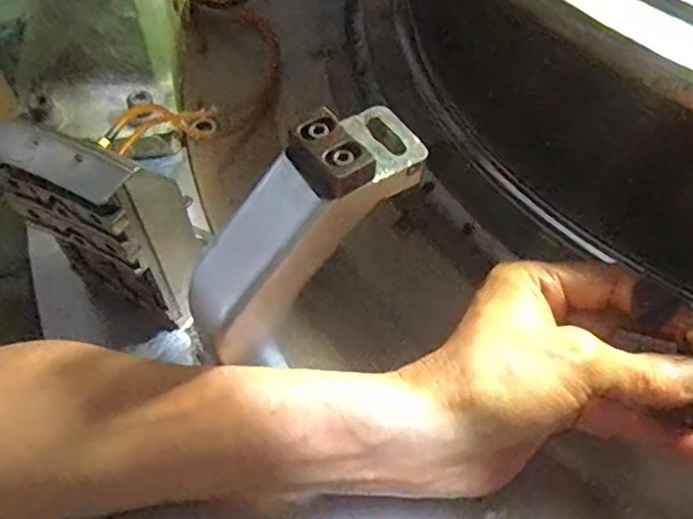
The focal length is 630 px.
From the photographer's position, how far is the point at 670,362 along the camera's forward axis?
27.7 cm

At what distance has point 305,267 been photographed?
0.262 m

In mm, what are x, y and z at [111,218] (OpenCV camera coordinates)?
(-106, -18, 277)

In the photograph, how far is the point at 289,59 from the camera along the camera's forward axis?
52.3 cm

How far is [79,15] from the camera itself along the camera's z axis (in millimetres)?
395

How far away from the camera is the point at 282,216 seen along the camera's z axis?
0.245 metres

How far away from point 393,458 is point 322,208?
0.343 feet

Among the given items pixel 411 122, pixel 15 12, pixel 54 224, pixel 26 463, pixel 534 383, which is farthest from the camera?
pixel 15 12

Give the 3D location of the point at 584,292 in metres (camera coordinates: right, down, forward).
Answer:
(0.106, 0.014, 0.293)

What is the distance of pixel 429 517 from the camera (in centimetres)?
32.6

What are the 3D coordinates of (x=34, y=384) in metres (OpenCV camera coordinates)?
(-0.144, 0.058, 0.285)

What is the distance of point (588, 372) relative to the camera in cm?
25.5

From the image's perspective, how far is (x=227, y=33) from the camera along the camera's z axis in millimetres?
523

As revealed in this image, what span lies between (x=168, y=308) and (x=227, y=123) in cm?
17.4

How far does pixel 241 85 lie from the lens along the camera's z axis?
525 mm

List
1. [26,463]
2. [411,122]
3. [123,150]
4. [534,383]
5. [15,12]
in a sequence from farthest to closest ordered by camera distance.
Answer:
[15,12], [411,122], [123,150], [26,463], [534,383]

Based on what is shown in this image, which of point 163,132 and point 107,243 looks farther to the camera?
point 163,132

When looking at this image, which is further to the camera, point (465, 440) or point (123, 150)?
point (123, 150)

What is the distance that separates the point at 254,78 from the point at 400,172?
1.037 feet

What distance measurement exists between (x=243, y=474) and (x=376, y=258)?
0.175 m

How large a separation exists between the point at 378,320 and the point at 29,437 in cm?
21.5

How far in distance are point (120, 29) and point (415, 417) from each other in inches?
12.82
